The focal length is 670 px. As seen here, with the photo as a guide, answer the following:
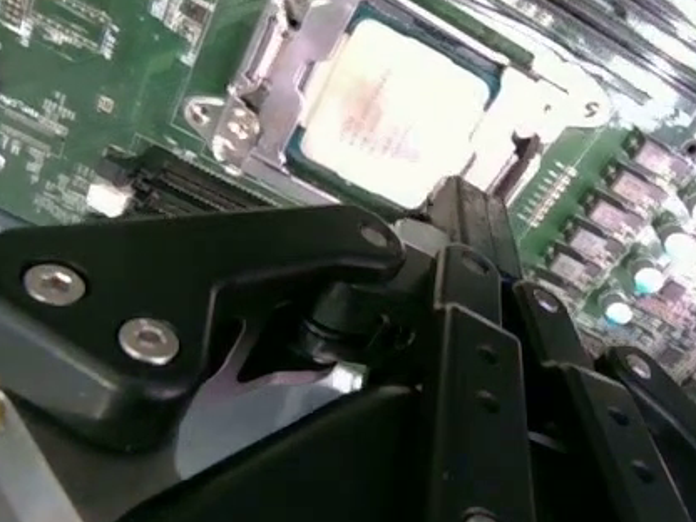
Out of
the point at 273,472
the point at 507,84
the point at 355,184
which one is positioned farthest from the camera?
the point at 355,184

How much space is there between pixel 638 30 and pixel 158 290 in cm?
14.2

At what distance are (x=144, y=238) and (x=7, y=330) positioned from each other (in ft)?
0.074

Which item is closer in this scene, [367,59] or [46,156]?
[367,59]

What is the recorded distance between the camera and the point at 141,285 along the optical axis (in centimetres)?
8.3

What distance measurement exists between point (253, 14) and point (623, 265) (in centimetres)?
13.3

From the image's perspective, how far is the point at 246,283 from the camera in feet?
0.305

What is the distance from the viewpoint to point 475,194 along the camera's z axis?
15.9cm

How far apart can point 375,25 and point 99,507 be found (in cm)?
13.4

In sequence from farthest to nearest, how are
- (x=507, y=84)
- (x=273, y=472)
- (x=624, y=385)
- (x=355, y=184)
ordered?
(x=355, y=184) → (x=507, y=84) → (x=624, y=385) → (x=273, y=472)

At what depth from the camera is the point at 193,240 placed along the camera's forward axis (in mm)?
94

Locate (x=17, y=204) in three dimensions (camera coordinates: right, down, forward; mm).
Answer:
(-105, -18, 223)

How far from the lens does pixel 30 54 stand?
0.639 feet

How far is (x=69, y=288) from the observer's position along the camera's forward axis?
3.06 inches

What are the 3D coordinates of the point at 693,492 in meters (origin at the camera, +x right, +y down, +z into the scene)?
(0.054, 0.037, 0.099)

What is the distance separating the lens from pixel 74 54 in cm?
19.3

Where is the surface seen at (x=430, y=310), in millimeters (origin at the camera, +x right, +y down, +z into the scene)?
(13, 8, 106)

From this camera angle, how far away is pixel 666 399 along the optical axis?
0.111 m

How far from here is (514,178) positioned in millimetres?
188

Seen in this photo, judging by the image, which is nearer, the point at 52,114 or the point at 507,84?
the point at 507,84

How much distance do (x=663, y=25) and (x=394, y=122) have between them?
0.074 metres

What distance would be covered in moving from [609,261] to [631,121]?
0.152 feet

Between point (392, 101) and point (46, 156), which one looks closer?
point (392, 101)
